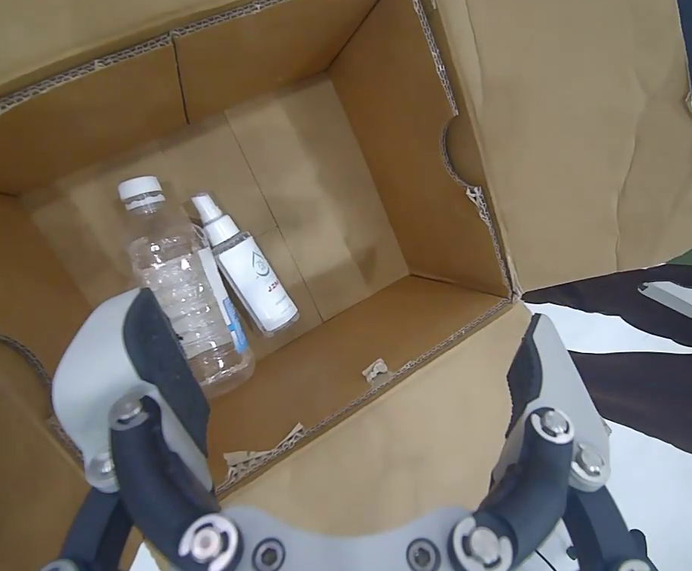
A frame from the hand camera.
(1) Check if the spot at (155,313) is closer to camera than the cardboard box at pixel (372,123).
Solution: yes
(2) What's the depth to the spray bottle at pixel (250,276)? Give it in centimetres. Roughly is fine.
Solution: 32
(3) How far from the camera would you say the spot at (647,495) is? Give it in centimetres. Roughly is fine.
Solution: 172
(4) what is distance of the spot at (558,502) to the camera
Give it in centimetres. Roughly is fine.
Solution: 7
(5) Checking: how far is the spot at (43,232) from my camera right now? Give it in centimetres. Roughly is fine.
Solution: 29
(6) Find the real distance, not the image one, between the cardboard box at pixel (372,123) and the spot at (43,232). Give it in centimetres. Roughly is fine.
Solution: 29
